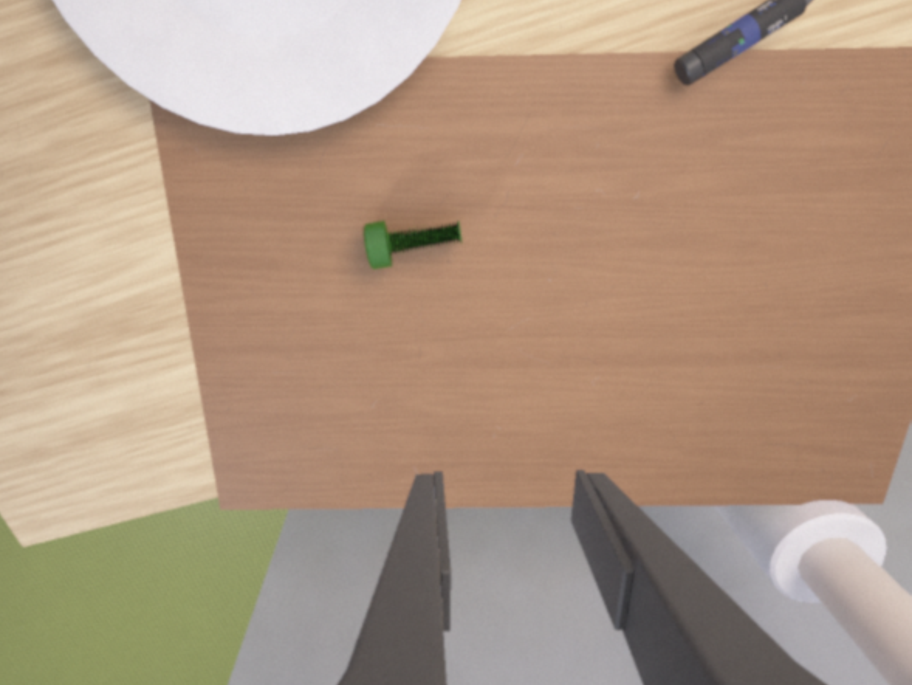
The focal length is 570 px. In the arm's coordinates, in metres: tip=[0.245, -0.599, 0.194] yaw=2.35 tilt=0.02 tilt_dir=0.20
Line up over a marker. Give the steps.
Marker: pixel (747, 31)
Where the gripper would land: (449, 241)
Gap right in the image ≈ 0.165 m
Gap up in the image ≈ 0.122 m
Image right, in the arm's axes = (cos(yaw), sin(yaw)) = (cos(2.35), sin(2.35)) = (-0.703, 0.711)
Image up, in the arm's axes = (-sin(yaw), cos(yaw)) = (-0.711, -0.703)
Move = gap right · image right + gap up · image up = 0.165 · (-0.703, 0.711) + 0.122 · (-0.711, -0.703) = (-0.203, 0.032) m
New position = tip + move = (0.245, -0.599) + (-0.203, 0.032) = (0.042, -0.567) m
Length of the move = √((-0.203)² + 0.032²) = 0.206 m
Already lined up (within 0.02 m)? 0.206 ≥ 0.02, so no
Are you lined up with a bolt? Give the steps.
Bolt: pixel (397, 242)
Where the gripper would land: (449, 241)
Gap right in the image ≈ -0.035 m
Gap up in the image ≈ 0.005 m
Image right, in the arm's axes = (cos(yaw), sin(yaw)) = (cos(2.35), sin(2.35)) = (-0.703, 0.711)
Image up, in the arm's axes = (-sin(yaw), cos(yaw)) = (-0.711, -0.703)
Move = gap right · image right + gap up · image up = -0.035 · (-0.703, 0.711) + 0.005 · (-0.711, -0.703) = (0.021, -0.028) m
New position = tip + move = (0.245, -0.599) + (0.021, -0.028) = (0.266, -0.627) m
Length of the move = √(0.021² + (-0.028)²) = 0.035 m
Lined up (within 0.02 m)? 0.035 ≥ 0.02, so no
